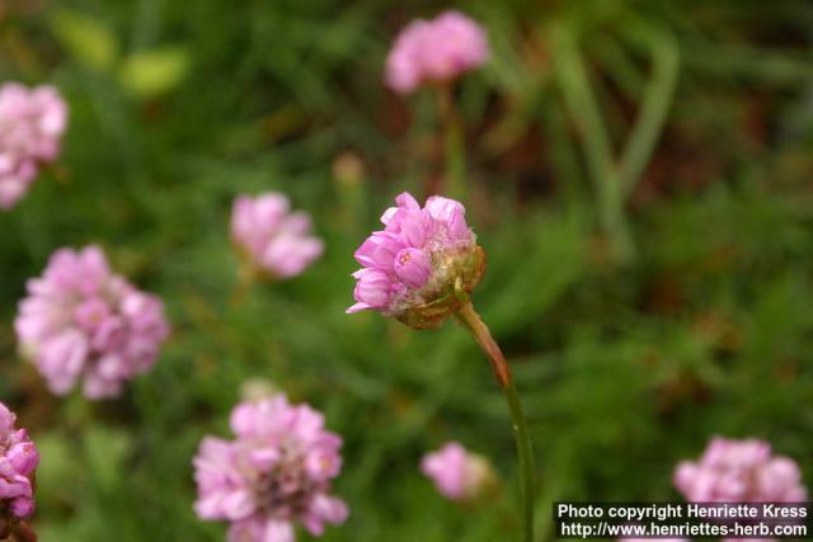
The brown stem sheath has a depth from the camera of 0.163 m.
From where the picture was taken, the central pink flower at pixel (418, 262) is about 0.161 m away.
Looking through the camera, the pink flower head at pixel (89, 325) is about 0.213 m away.
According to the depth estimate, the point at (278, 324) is 0.295 m from the camera.
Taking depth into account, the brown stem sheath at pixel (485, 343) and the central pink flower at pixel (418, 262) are 0.012 m apart.
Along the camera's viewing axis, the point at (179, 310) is 0.308 m out.
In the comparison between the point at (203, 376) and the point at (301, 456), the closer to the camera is the point at (301, 456).
